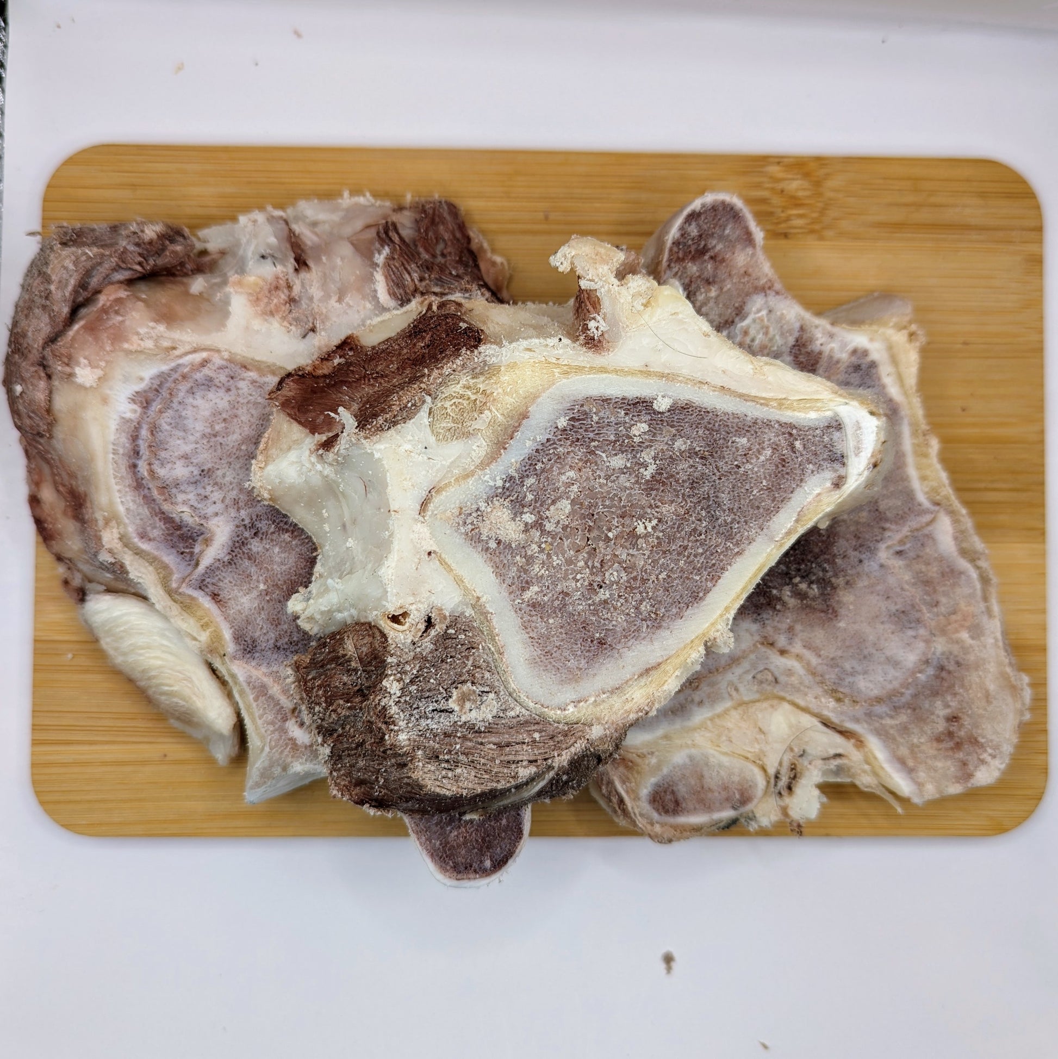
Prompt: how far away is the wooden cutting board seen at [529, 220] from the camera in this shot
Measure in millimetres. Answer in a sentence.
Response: Its depth is about 339 mm.

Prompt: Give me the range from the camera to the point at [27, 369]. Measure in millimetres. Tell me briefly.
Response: Close to 306 mm.

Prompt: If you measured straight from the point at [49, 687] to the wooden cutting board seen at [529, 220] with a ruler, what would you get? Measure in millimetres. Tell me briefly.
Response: ~183 mm

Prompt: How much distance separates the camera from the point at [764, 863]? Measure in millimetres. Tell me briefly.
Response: Around 352 mm.

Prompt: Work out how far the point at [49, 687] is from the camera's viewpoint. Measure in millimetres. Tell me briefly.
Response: Approximately 339 mm.

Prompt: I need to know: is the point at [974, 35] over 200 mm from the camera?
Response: yes

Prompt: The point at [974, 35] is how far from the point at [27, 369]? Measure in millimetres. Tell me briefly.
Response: Approximately 271 mm.

